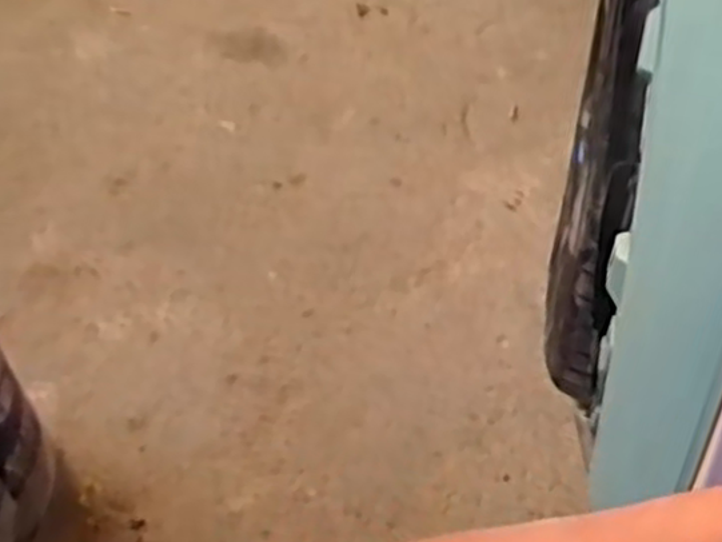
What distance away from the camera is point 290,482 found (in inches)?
43.93

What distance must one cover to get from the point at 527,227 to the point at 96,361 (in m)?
0.661

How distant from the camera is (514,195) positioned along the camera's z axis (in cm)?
144.5

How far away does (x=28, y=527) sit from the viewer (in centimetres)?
104.2

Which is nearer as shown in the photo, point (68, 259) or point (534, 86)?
point (68, 259)

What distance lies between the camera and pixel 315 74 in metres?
1.693

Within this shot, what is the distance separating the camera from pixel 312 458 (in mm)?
1136

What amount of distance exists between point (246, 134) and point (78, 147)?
0.282 meters

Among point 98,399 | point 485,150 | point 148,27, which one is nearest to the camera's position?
point 98,399

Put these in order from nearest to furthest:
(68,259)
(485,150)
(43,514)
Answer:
(43,514) → (68,259) → (485,150)

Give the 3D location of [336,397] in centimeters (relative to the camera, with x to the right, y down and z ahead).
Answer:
(-3.0, 16.4, 119.4)

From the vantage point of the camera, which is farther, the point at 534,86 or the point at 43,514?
the point at 534,86

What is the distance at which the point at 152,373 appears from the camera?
1.224 m

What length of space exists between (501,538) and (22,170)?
1411mm

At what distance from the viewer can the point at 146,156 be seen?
1.533 meters

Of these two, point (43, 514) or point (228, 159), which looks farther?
point (228, 159)

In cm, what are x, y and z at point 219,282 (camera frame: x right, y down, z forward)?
(-20.4, 1.5, 132.6)

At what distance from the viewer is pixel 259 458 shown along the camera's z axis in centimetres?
113.3

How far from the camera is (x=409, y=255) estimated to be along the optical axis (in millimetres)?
1368

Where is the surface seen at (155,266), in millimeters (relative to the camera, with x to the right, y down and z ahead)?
(-306, -9, 1374)

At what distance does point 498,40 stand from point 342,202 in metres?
0.560

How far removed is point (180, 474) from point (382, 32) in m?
1.033

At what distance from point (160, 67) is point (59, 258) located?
1.712ft
